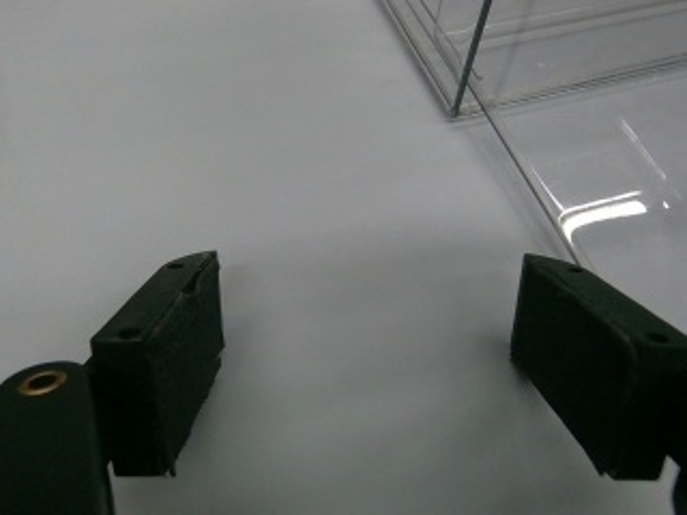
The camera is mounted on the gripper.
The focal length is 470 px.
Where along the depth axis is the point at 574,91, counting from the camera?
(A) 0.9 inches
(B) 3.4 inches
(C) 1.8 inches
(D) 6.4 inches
(D) 6.4 inches

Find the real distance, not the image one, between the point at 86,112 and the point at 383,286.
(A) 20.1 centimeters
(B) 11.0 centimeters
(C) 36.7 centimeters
(B) 11.0 centimeters

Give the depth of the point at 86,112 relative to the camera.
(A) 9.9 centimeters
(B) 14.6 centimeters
(B) 14.6 centimeters

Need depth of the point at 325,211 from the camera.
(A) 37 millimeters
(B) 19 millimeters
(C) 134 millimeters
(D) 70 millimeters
(C) 134 millimeters

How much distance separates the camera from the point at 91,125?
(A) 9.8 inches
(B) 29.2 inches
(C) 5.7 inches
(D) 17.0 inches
(C) 5.7 inches

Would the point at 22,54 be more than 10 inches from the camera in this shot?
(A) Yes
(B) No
(B) No

